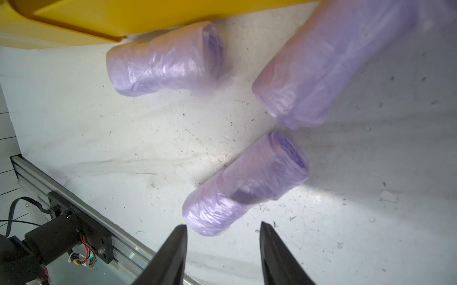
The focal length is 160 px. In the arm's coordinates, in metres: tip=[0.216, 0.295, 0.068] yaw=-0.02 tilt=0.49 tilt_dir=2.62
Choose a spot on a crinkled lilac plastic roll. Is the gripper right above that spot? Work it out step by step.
Crinkled lilac plastic roll: at (270, 168)
Going straight down, the gripper lands at: (237, 212)
Gap right in the image ~ 0.020 m
Gap up in the image ~ 0.035 m
Image right, in the arm's axes = (cos(yaw), sin(yaw)) = (cos(-0.02), sin(-0.02)) = (1.000, -0.020)
Image up, in the arm's axes = (-sin(yaw), cos(yaw)) = (0.020, 1.000)
Move = gap right * image right + gap up * image up = 0.020 * (1.000, -0.020) + 0.035 * (0.020, 1.000) = (0.021, 0.035) m
Target = tip + move = (0.216, 0.295) + (0.021, 0.035) = (0.237, 0.330) m
Distance to move = sqrt(0.021**2 + 0.035**2) = 0.041 m
Lined up (within 0.02 m)? 0.041 >= 0.02, so no
